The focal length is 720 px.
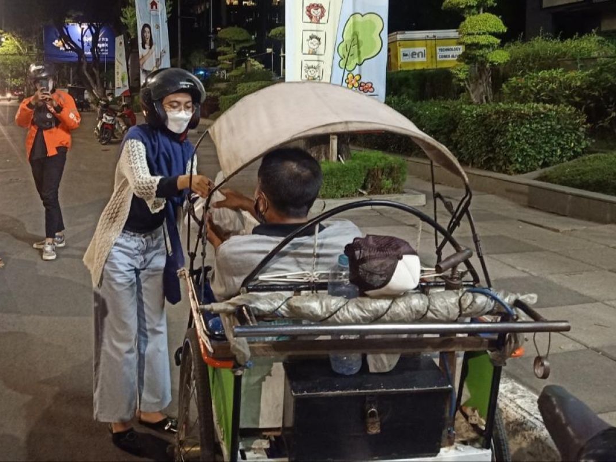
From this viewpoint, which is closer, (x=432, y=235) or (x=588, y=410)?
(x=588, y=410)

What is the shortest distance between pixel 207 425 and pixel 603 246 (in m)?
6.49

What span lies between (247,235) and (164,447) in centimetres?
170

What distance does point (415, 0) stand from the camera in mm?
32377

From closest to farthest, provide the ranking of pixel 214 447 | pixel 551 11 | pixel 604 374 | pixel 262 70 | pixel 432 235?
pixel 214 447, pixel 604 374, pixel 432 235, pixel 551 11, pixel 262 70

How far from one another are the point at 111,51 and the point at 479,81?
43.4 meters

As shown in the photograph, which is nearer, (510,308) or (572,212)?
(510,308)

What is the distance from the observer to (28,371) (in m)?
4.86

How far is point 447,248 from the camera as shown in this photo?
25.1ft

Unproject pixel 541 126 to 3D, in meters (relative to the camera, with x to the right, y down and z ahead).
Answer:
(3.94, -1.77, 12.16)

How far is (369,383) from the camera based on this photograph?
2420mm

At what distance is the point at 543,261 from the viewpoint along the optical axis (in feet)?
24.6

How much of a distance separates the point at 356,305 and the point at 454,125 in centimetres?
1213

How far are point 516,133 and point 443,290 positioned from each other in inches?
398

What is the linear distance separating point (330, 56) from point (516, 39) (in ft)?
64.4

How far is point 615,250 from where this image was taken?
7888 millimetres

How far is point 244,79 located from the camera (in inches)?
1182

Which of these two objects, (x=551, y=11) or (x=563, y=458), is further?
(x=551, y=11)

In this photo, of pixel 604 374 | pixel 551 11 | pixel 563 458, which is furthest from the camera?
pixel 551 11

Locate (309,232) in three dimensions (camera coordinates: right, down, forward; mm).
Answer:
(7, 6, 2863)

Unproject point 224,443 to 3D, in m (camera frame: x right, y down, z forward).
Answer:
(-0.32, 0.82, 2.77)

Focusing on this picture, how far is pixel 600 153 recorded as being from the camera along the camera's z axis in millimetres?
12424

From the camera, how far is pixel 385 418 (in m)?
2.43
